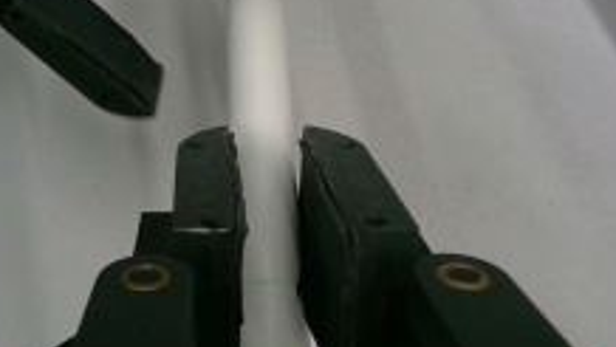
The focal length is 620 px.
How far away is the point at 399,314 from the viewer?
76 mm

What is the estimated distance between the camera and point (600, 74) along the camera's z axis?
204 millimetres

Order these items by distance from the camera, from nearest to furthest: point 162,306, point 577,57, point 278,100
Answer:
1. point 162,306
2. point 278,100
3. point 577,57

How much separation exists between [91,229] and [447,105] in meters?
0.114

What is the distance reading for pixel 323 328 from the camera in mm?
84

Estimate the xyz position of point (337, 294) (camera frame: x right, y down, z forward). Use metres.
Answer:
(0.003, 0.015, 0.078)

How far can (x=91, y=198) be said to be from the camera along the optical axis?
0.178 m

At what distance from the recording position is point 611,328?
17.8 centimetres

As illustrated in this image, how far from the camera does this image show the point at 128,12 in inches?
7.89

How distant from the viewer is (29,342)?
163mm

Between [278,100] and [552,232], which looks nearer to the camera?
[278,100]

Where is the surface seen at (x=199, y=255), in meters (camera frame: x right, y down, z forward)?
(-0.013, 0.010, 0.073)

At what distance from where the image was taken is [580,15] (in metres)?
0.211

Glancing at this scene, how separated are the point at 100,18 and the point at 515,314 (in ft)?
0.385

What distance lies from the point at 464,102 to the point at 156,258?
0.146 m

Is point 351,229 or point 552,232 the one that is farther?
point 552,232

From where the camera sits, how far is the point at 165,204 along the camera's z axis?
0.179 metres

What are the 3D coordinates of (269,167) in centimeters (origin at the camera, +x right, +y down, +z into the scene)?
(-0.6, -0.1, 9.4)

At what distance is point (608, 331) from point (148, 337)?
6.05 inches

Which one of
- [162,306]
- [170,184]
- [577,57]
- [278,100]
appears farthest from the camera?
[577,57]

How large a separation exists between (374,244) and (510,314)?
16mm

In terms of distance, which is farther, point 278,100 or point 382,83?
point 382,83

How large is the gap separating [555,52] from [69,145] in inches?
6.12
